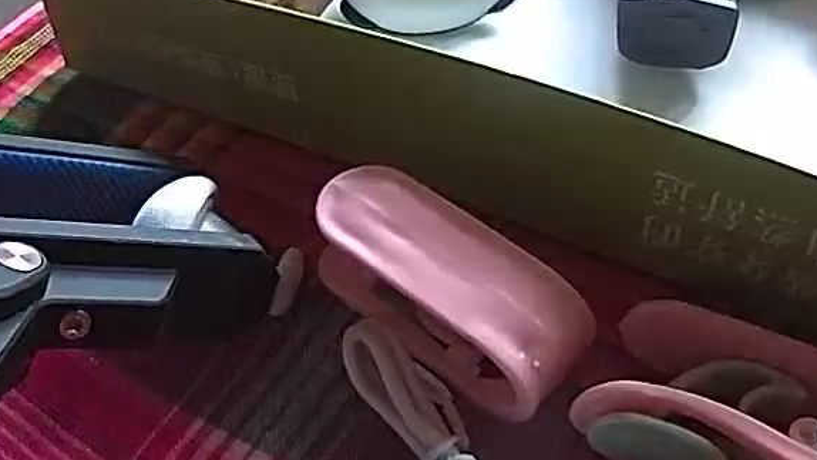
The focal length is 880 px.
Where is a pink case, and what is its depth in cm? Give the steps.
Pixel: (453, 288)
Endpoints: (317, 196), (567, 378)
Apparent size = √((567 - 317)² + (378 - 196)²) = 309 px
Physical size ≈ 4.8 cm
Distance from the camera = focal length · physical size / apparent size = 880 · 4.8 / 309 = 13.7 cm
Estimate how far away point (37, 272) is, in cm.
10.4
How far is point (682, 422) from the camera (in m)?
0.122
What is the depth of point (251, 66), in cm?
16.5
